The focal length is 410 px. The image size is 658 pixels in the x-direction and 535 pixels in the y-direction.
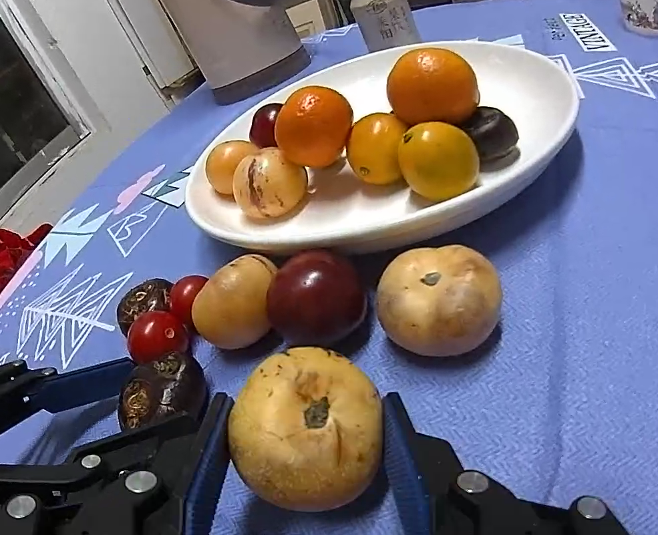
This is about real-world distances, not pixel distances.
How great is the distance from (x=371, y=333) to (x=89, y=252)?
325mm

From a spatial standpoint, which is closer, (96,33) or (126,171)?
(126,171)

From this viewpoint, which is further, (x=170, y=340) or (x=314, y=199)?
(x=314, y=199)

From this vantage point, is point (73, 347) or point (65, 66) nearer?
point (73, 347)

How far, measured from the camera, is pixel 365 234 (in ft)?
0.508

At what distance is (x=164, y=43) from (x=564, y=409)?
6.047 feet

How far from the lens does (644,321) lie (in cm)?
11.7

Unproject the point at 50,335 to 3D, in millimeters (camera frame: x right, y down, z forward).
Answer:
(-225, 51, 273)

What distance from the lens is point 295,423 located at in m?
0.096

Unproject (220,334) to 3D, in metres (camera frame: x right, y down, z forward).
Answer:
(-0.044, 0.027, 0.162)

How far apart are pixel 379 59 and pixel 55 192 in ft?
4.279

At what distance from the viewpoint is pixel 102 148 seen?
1320 millimetres

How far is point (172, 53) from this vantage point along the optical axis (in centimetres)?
150.0

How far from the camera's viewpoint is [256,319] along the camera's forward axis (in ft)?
0.527

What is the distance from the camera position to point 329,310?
147 mm

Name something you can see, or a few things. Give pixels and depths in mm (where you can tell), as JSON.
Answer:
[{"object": "white oval plate", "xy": [546, 131]}, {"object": "yellow-tan melon", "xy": [305, 428], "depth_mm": 96}]

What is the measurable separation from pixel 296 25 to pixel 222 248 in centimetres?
137.2

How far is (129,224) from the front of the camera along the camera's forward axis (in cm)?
36.3
